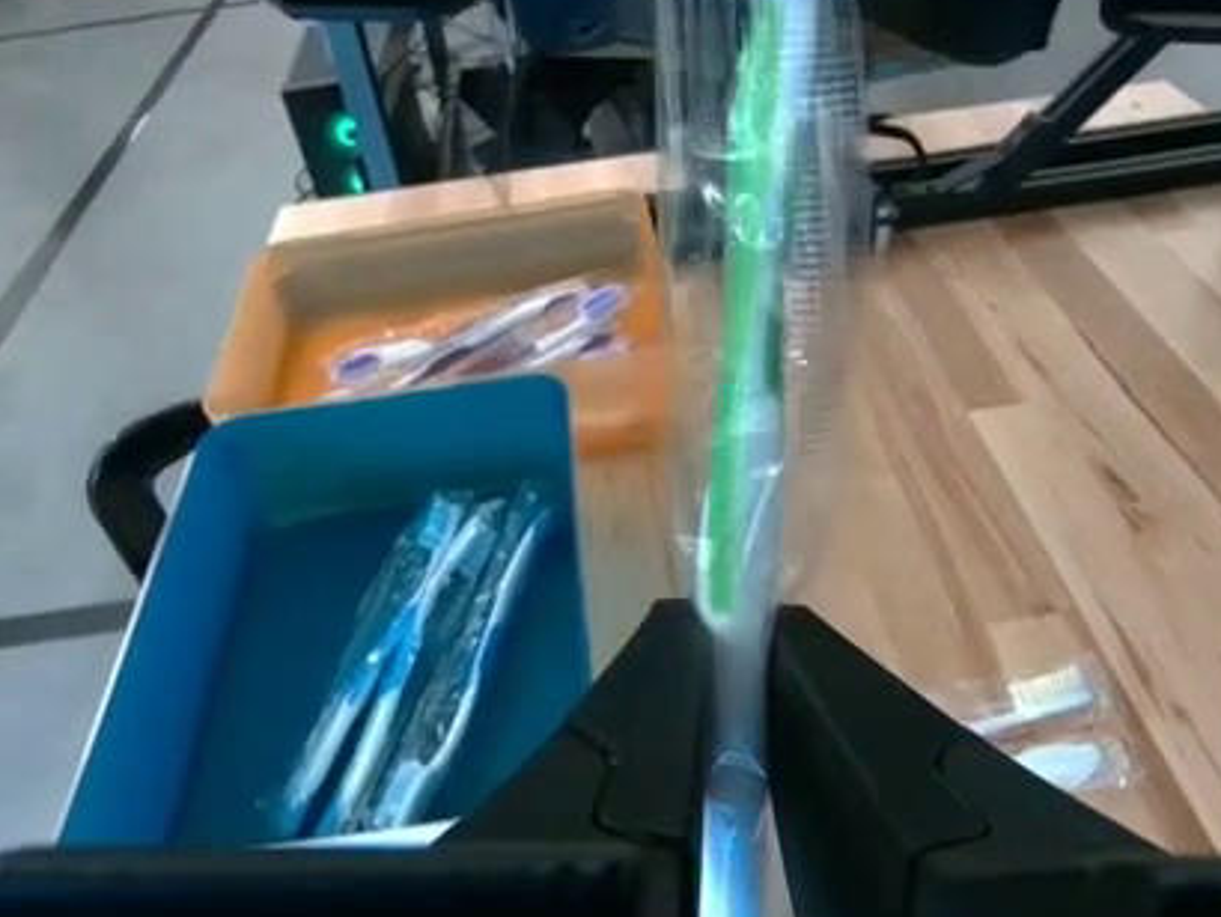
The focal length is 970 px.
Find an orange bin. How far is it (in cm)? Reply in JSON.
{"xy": [469, 337], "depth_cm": 59.5}
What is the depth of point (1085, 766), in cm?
36.9
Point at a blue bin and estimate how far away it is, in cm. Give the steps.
Location: (346, 626)
Edges: (124, 637), (581, 592)
Size in pixels = sqrt((581 - 124)^2 + (637 - 592)^2) = 459 px
Real size: about 19.6 cm
Depth = focal length * real size / size in pixels = 970 * 19.6 / 459 = 41.4 cm
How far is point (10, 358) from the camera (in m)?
2.334
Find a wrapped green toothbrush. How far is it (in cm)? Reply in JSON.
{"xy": [751, 346], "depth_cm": 9.3}
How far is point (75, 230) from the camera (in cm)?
280.6
